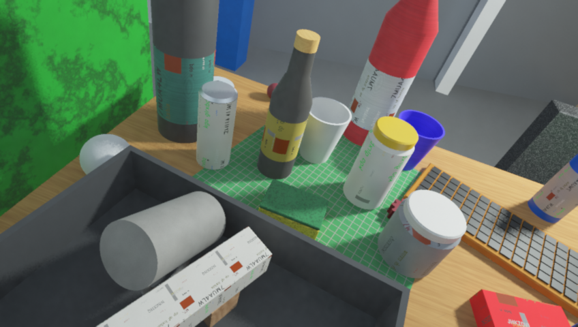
- farthest of the cup @ <322, 131> and the jar @ <421, 234>: The cup
- the bottle @ <289, 110>–the jar @ <421, 234> distance: 9.1 inches
- closest between the surface at <73, 84> and the surface at <528, 317>: The surface at <528, 317>
